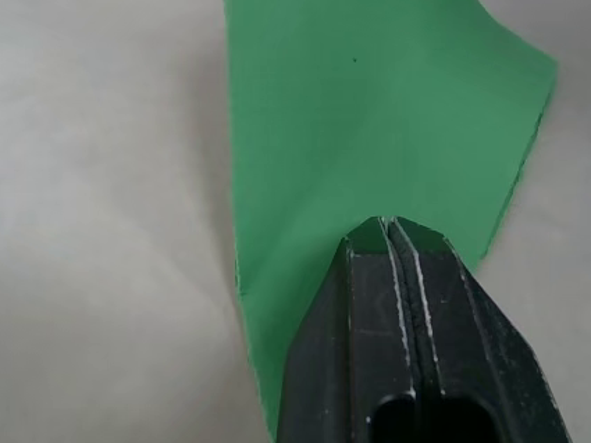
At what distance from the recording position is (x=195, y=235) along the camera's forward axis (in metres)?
0.10

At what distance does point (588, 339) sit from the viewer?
9.9 centimetres

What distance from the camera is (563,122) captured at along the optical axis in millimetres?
137

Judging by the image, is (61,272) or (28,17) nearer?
(61,272)

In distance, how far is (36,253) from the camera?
0.325 feet

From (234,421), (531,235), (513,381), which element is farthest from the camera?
(531,235)

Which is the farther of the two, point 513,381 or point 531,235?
point 531,235

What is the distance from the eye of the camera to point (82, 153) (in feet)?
0.37

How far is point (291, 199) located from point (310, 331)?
3.9 centimetres

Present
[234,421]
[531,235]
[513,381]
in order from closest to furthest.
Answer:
[513,381] < [234,421] < [531,235]

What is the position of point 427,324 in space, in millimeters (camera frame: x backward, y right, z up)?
(-64, 16, -12)

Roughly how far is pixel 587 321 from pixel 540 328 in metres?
0.01

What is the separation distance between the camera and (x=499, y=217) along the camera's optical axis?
11.2 centimetres

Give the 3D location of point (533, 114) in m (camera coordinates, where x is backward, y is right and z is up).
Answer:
(-0.135, 0.061, 0.028)

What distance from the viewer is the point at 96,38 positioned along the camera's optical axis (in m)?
0.13

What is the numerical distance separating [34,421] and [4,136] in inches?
2.34

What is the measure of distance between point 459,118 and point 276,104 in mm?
43

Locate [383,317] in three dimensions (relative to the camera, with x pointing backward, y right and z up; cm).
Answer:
(-6.6, 1.1, -1.1)

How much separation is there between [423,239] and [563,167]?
0.222 ft

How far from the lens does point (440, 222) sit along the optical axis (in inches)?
4.22

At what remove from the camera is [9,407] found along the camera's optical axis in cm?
8.4

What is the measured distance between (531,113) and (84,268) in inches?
4.34
